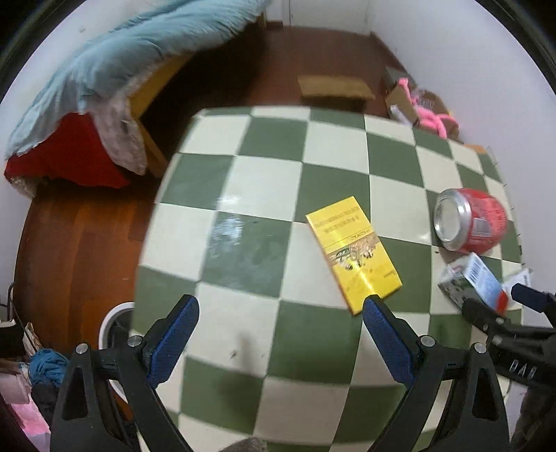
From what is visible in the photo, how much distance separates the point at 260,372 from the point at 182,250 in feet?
0.454

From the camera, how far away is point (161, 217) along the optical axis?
21.1cm

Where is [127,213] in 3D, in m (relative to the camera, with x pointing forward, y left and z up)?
(0.697, 0.615, 0.089)

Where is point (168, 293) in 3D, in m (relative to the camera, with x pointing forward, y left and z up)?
(0.184, 0.110, -0.057)

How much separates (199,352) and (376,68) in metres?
1.730

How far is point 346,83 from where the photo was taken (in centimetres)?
61.7

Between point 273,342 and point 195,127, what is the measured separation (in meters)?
0.285

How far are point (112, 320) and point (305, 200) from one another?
17.85 inches

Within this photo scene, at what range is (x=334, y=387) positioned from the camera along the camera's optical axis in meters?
0.152

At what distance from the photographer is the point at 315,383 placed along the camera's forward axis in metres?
0.155

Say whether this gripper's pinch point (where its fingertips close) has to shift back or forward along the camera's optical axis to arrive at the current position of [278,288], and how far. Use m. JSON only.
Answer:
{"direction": "forward", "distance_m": 0.054}

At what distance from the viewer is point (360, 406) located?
143 millimetres

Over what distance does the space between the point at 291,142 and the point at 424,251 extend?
19.7cm

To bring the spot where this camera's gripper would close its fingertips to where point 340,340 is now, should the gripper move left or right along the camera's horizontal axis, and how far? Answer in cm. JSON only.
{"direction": "right", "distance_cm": 5.3}

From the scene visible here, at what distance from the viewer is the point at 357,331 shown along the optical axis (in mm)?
169

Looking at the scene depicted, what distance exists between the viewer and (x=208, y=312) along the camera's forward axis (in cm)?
17.8

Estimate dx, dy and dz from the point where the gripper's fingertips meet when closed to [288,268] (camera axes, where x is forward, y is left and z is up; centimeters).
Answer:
(6.0, -0.8, 0.6)

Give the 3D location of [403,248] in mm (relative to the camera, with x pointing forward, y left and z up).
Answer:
(192, -126, -13)

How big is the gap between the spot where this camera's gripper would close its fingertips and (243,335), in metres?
0.074

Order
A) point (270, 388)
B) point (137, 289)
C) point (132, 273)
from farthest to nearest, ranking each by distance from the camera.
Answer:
point (132, 273) > point (137, 289) > point (270, 388)

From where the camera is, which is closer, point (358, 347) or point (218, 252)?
point (358, 347)

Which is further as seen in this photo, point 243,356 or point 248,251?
point 248,251

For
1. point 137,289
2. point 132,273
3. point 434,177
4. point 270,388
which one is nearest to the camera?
point 270,388

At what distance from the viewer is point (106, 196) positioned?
730 mm

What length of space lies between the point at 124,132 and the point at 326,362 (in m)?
0.652

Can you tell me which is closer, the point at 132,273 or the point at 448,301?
the point at 448,301

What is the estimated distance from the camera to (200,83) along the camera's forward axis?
0.967 metres
